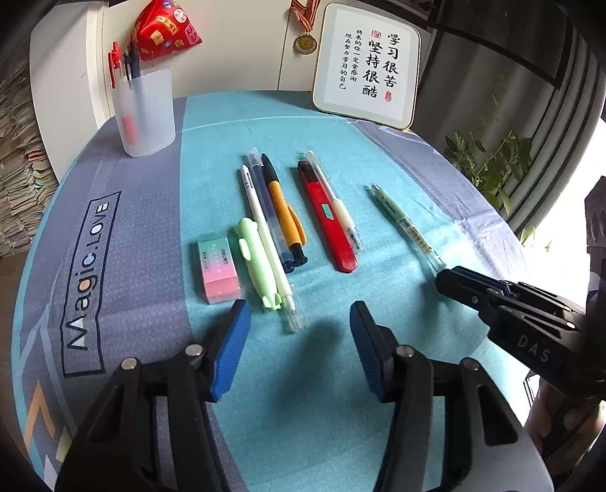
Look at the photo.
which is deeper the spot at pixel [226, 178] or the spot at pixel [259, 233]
It's the spot at pixel [226, 178].
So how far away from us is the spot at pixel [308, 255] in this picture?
Looks like 15.6 cm.
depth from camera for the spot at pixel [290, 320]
It's roughly 12.3 cm from the lens.
